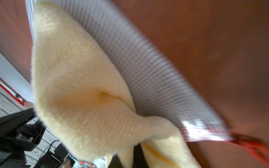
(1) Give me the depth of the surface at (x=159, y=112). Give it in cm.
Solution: 8.4 cm
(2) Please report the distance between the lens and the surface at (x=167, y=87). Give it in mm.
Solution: 66 mm
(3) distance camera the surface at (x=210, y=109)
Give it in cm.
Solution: 6.2 cm
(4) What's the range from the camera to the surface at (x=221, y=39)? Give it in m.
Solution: 0.041 m
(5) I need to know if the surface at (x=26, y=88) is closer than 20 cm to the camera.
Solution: nope
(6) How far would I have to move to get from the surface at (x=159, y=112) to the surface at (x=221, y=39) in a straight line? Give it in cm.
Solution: 6.2 cm
